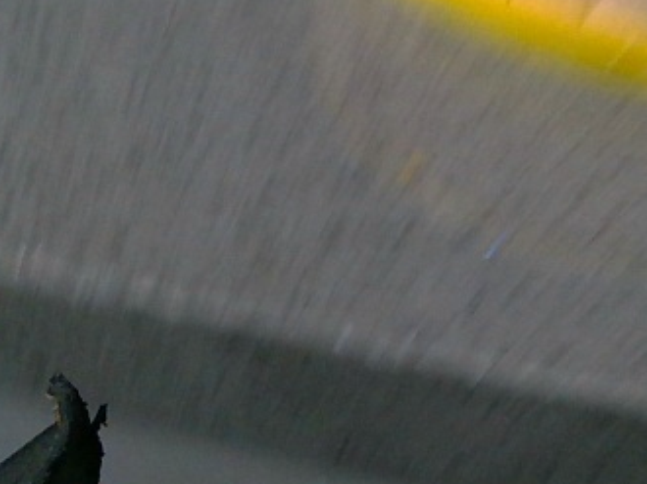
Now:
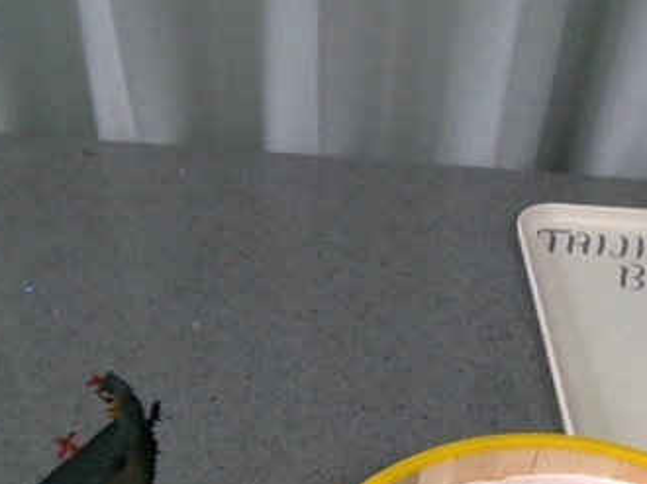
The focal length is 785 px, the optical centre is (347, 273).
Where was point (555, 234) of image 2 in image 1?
out of view
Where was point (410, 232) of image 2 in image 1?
out of view
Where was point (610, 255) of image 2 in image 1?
out of view
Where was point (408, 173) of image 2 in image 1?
out of view
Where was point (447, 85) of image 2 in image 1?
out of view
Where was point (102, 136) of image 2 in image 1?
out of view
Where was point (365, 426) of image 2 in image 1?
out of view
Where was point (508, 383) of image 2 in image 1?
out of view
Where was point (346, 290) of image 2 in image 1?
out of view
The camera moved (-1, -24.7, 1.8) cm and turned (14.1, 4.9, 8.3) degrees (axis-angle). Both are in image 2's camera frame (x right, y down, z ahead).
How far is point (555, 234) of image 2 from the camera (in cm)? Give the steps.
In image 1: out of view, so can't triangulate
Depth ≈ 59.6 cm
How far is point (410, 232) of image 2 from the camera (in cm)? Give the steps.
In image 1: out of view, so can't triangulate
Depth ≈ 59.2 cm
